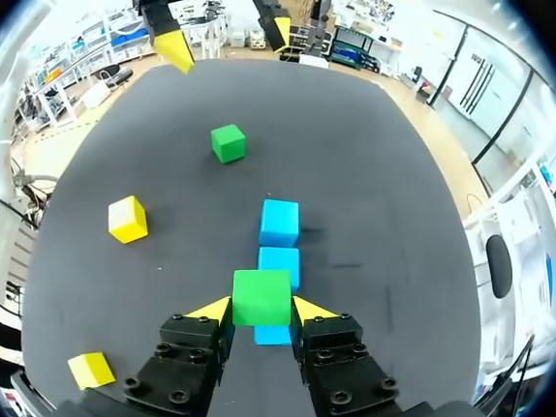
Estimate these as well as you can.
the small green cube - width ... 0.029 m
the small green cube-the blue cubes closer to camera ... The small green cube
